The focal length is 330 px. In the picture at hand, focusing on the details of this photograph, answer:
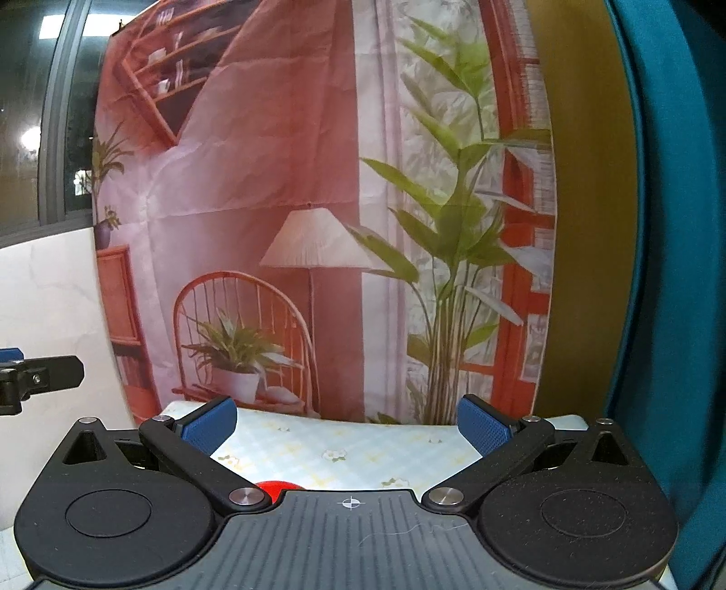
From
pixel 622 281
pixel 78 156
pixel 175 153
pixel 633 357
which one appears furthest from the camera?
pixel 78 156

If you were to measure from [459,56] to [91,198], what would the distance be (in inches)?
44.29

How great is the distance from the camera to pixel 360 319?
0.719m

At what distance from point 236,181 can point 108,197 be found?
487 millimetres

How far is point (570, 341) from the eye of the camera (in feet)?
2.079

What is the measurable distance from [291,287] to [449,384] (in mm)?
404

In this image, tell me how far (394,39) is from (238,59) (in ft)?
1.186

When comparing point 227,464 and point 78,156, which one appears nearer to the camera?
point 227,464

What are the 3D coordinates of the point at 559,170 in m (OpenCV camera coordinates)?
(0.438, -0.304, 0.554)

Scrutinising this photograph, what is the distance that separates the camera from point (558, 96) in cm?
50.0

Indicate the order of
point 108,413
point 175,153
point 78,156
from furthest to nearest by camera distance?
1. point 108,413
2. point 78,156
3. point 175,153

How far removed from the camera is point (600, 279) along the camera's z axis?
0.603m

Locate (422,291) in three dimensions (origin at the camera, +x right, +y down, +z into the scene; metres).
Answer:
(0.149, -0.054, 0.669)

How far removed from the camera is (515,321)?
0.634 metres

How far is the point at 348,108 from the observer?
1.942 ft

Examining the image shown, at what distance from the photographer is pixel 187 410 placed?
0.757 m

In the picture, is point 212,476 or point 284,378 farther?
point 284,378

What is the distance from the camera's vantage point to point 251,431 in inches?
26.84

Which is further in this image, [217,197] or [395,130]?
[217,197]

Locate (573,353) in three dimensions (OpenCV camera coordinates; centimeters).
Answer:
(51.1, 8.1, 64.2)

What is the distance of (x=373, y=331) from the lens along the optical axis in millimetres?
720

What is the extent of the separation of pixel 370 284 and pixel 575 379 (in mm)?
535

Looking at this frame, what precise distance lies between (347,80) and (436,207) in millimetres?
326
